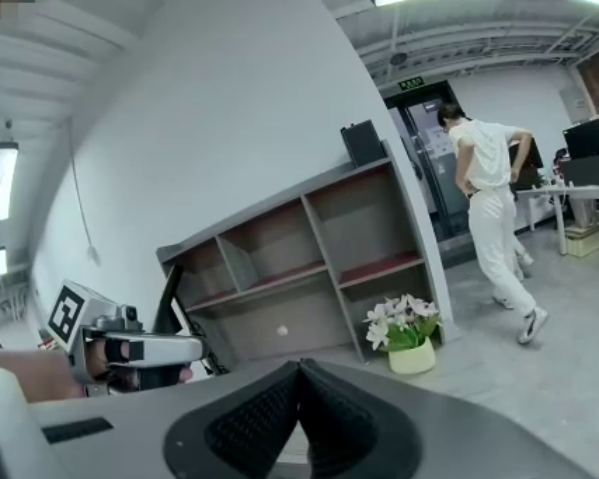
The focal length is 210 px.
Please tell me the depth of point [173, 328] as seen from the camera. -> That's 602mm.
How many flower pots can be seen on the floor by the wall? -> There is one flower pot.
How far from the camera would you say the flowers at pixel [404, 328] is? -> Maybe 474mm.
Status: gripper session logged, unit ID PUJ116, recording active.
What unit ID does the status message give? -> Unit ID PUJ116
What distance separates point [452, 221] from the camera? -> Point [452, 221] sits about 2934mm away.
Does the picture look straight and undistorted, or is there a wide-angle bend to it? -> It has a strong wide-angle bend, with the room looking tilted and curved.
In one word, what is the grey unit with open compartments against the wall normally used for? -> Storage
